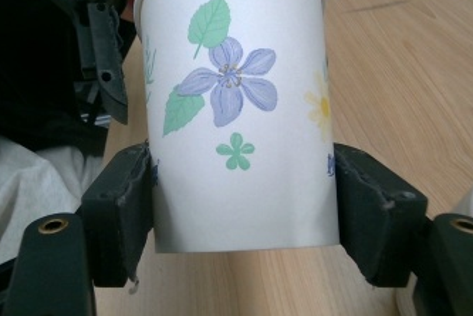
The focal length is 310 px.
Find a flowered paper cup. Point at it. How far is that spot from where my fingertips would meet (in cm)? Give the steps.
Where the fingertips would meet: at (238, 167), depth ~ 11.2 cm
Flowered paper cup: at (230, 32), depth ~ 7.6 cm
Ahead = object depth - fingertip depth = 7.6 - 11.2 = -3.6 cm
Right of the fingertips ~ -0.5 cm
Down from the fingertips ~ -3.5 cm
Straight-line distance = sqrt(ahead**2 + right**2 + down**2) = sqrt((-3.6)**2 + (-0.5)**2 + (-3.5)**2) = 5.0 cm
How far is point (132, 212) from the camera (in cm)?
7.1
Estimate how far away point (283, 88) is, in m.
0.076
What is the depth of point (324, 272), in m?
0.208
